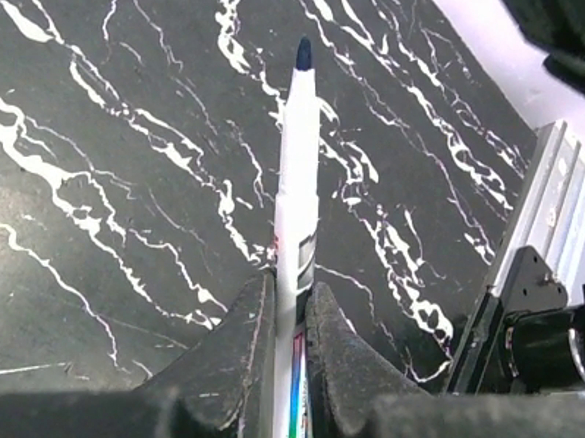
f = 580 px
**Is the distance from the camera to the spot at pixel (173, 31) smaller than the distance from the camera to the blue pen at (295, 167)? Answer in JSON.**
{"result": false}

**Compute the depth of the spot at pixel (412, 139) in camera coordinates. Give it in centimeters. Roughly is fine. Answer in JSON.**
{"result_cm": 46}

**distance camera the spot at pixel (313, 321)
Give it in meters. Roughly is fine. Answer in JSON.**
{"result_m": 0.11}

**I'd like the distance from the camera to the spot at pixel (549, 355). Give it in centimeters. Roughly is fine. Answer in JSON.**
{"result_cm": 40}

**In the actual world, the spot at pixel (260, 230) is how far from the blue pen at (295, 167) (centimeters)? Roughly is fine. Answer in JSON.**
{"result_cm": 22}

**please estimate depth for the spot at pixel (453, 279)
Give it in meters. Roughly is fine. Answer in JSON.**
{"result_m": 0.44}

